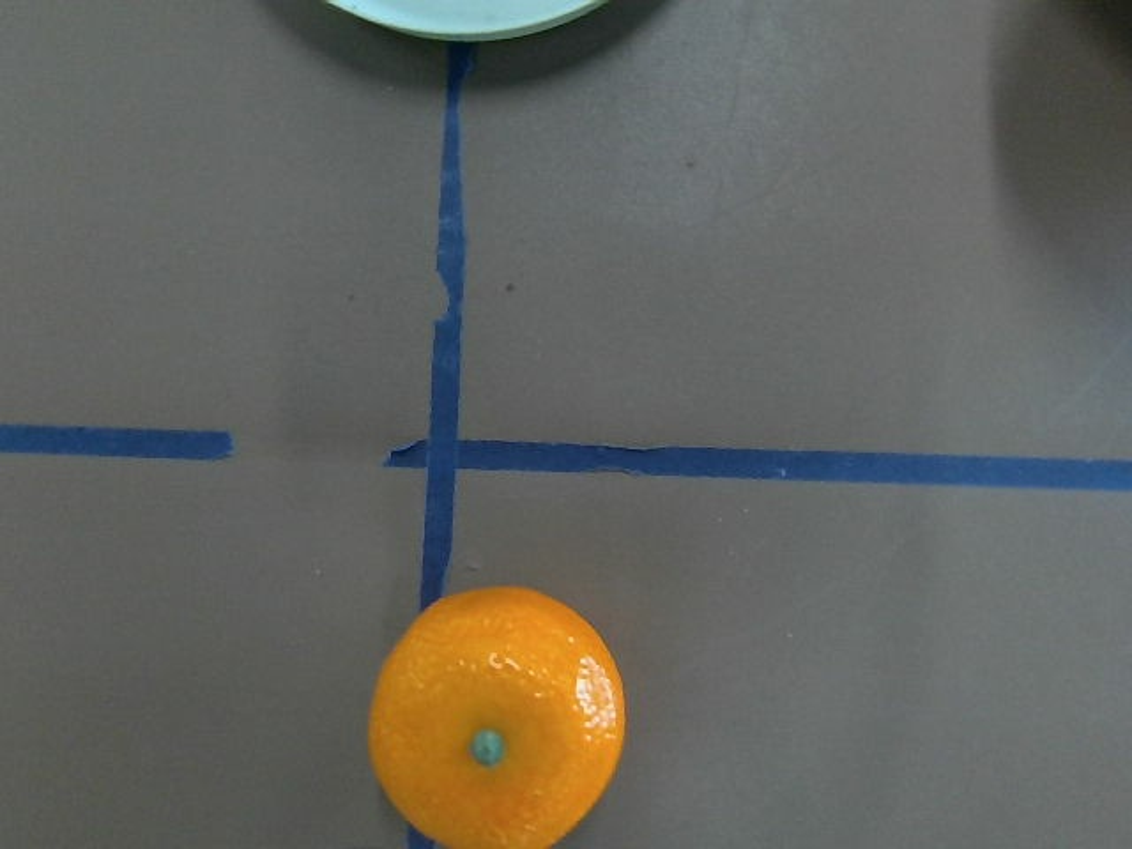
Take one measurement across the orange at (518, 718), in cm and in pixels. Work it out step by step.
True span ≈ 7.1 cm
Edges: (370, 718), (625, 718)
Apparent span = 625 - 370 = 255 px
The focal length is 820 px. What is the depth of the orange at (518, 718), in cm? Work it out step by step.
Distance = focal length * true span / apparent span = 820 * 7.1 / 255 = 22.8 cm
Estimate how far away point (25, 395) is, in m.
0.28
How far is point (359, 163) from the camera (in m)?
0.28
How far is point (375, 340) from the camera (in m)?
0.28
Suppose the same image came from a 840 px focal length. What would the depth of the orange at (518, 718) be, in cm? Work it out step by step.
Distance = focal length * true span / apparent span = 840 * 7.1 / 255 = 23.4 cm
